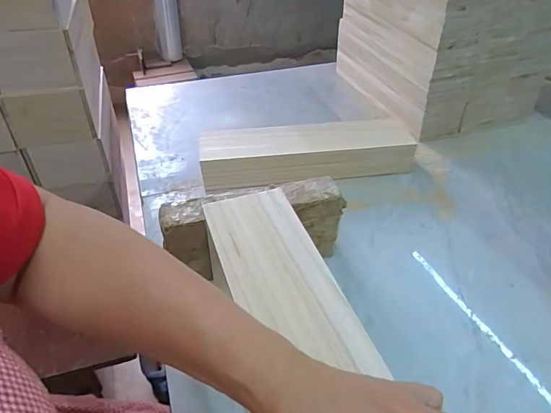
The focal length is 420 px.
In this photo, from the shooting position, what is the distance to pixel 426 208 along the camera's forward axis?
2.047 ft

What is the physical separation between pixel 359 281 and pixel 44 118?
557mm

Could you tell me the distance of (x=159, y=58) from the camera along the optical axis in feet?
7.745

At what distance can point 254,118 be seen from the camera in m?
0.847

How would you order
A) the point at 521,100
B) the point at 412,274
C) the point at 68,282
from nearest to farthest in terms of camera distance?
the point at 68,282, the point at 412,274, the point at 521,100

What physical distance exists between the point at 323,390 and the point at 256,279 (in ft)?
0.490

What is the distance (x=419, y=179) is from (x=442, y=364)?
13.04 inches

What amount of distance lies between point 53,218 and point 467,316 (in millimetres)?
432

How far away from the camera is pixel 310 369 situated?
0.785 ft

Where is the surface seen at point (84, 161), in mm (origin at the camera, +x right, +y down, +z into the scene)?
(-332, -79, 725)

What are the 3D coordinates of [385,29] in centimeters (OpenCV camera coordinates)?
(20.7, -33.5, 78.5)

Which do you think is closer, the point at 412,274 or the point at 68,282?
the point at 68,282

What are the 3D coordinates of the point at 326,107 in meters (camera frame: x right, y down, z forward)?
(0.108, -0.210, 0.887)

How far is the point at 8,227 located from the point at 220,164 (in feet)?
1.315

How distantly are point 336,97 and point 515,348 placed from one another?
0.623 meters

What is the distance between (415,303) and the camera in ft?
1.607

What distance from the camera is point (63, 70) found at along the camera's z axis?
643 mm

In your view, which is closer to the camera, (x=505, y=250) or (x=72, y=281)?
(x=72, y=281)

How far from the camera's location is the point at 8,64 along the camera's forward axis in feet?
2.020

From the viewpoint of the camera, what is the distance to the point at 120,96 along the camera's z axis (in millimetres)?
2273

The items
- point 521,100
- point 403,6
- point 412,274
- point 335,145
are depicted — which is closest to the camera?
point 412,274

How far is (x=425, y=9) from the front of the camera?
0.661 m

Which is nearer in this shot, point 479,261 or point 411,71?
point 479,261
